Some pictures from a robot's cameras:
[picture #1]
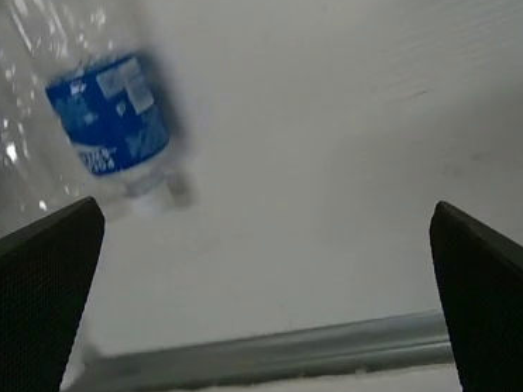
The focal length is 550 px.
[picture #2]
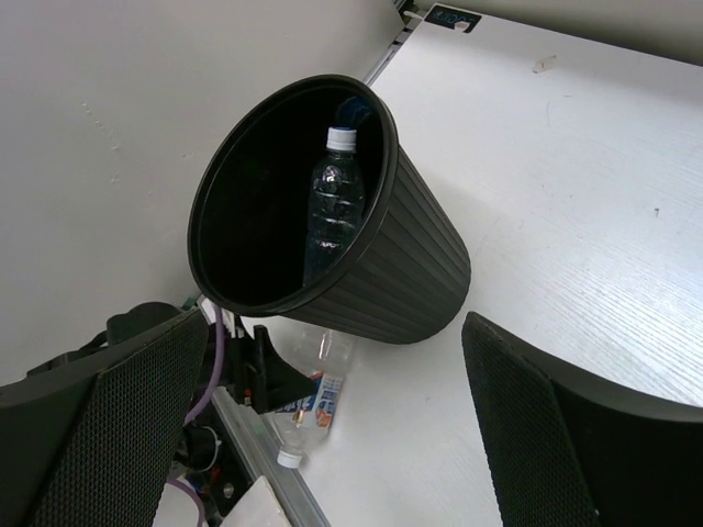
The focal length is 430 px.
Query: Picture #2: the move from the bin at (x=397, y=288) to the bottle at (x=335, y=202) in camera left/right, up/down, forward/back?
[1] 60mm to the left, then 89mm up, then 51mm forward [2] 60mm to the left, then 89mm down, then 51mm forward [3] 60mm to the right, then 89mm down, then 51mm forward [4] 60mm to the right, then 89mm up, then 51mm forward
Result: [1]
